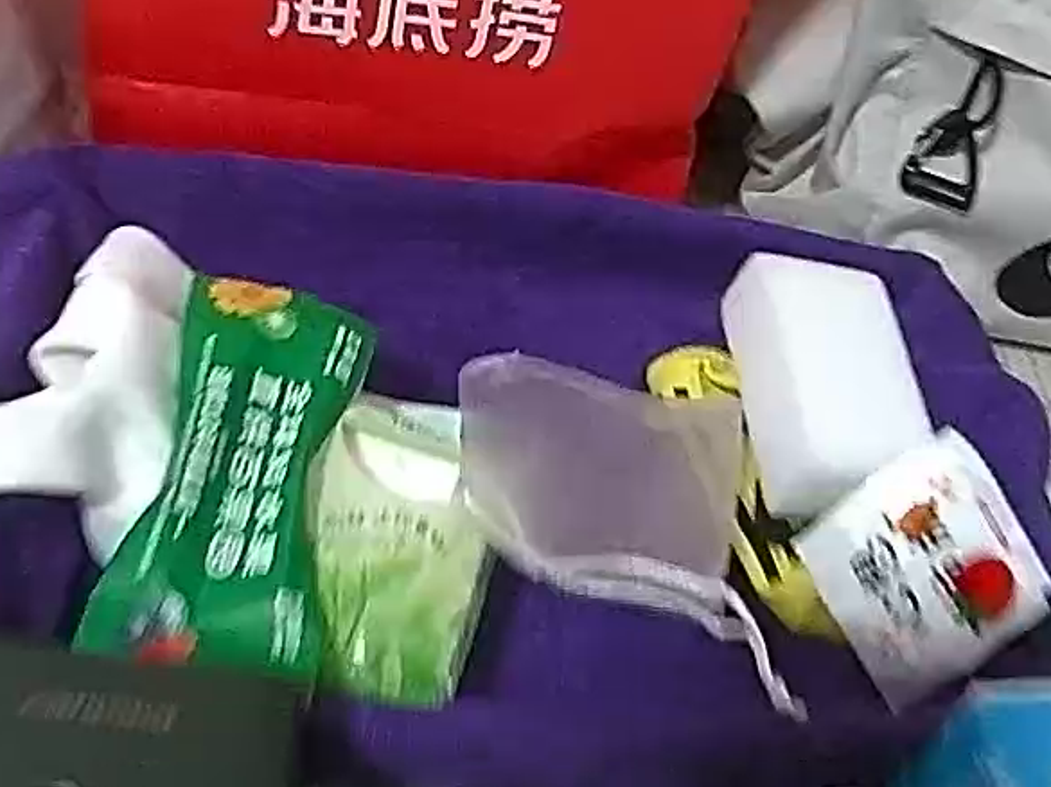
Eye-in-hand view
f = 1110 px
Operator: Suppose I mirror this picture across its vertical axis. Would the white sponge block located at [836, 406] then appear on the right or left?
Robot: Left
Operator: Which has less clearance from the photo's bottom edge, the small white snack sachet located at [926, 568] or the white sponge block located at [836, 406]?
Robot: The small white snack sachet
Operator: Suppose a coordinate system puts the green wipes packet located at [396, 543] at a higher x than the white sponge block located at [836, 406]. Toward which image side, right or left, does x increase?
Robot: Left
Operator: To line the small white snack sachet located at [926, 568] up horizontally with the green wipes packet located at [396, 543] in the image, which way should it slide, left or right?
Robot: Left
